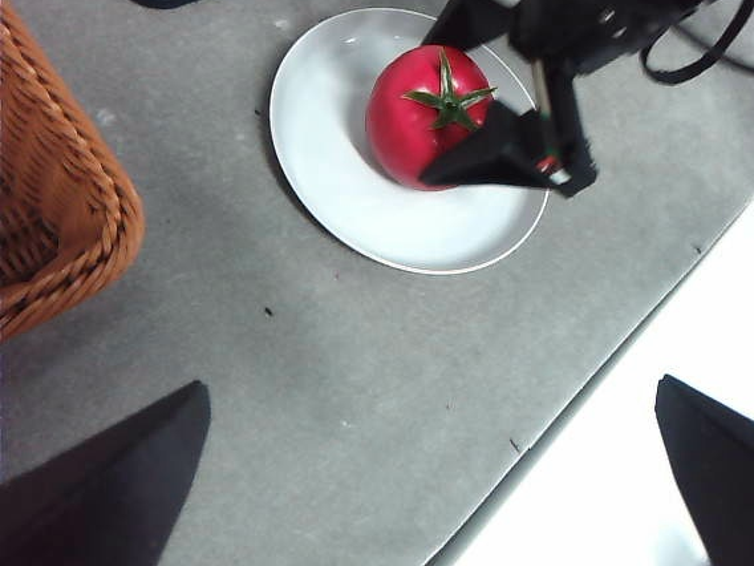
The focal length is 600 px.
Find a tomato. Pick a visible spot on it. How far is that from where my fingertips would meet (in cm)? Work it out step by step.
Where the fingertips would meet: at (439, 394), depth ≈ 12.3 cm
Tomato: at (432, 96), depth ≈ 33.2 cm
Forward = object depth − fingertip depth = 33.2 − 12.3 = 20.9 cm
Right of the fingertips ≈ -0.2 cm
Down from the fingertips ≈ -11.4 cm
Total distance = √(forward² + right² + down²) = √(20.9² + (-0.2)² + (-11.4)²) = 23.8 cm
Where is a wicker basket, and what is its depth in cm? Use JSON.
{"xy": [72, 218], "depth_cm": 27.3}
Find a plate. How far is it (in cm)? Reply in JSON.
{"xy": [453, 231], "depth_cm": 38.3}
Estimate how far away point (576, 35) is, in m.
0.304
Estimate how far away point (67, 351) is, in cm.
28.5
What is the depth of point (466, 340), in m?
0.365
